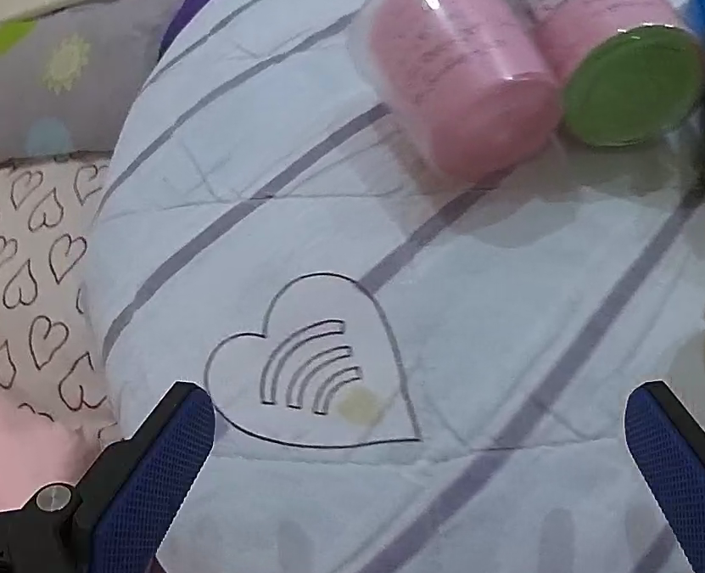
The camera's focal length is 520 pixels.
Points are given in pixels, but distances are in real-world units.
Query: How far from pixel (293, 264) is pixel (499, 481)?
Result: 0.101 metres.
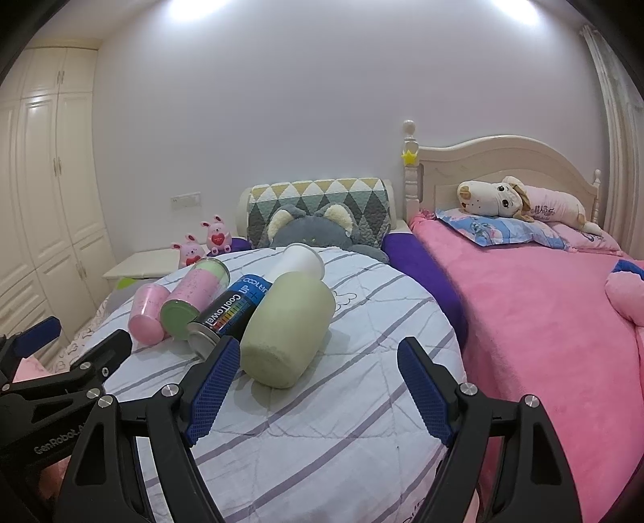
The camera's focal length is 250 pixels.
Query: How far from pixel (403, 140) is pixel (341, 132)?
Result: 0.312 metres.
